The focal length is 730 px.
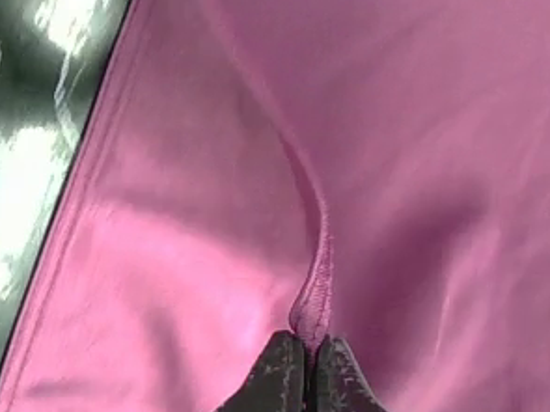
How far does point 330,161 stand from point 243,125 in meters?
0.034

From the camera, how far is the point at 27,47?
18.9 centimetres

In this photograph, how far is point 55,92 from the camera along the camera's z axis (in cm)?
19.7

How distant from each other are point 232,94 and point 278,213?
0.045 metres

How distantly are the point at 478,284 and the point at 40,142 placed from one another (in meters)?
0.169

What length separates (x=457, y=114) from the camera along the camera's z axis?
0.842 ft

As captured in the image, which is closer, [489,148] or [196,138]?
[196,138]

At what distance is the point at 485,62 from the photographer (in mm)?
254

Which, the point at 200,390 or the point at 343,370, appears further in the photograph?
the point at 200,390

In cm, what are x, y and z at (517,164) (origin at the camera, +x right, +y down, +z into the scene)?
(9.3, -1.6, 27.5)

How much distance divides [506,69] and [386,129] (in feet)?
0.169

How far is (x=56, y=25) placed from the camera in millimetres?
191

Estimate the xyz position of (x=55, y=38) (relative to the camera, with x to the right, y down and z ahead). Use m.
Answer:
(-0.056, -0.042, 0.191)

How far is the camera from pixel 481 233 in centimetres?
27.5

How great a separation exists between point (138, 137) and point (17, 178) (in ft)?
0.113

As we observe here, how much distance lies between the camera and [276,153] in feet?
0.763

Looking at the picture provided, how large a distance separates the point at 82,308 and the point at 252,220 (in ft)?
0.196

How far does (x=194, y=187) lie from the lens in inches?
8.86

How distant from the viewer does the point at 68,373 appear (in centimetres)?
23.2

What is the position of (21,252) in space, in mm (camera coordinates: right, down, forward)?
(-71, 13, 210)

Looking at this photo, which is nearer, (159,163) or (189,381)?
(159,163)

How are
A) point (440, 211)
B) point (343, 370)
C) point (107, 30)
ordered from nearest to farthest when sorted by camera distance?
point (343, 370) < point (107, 30) < point (440, 211)

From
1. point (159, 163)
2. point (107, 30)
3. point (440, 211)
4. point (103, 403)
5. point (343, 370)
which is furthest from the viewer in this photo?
point (440, 211)
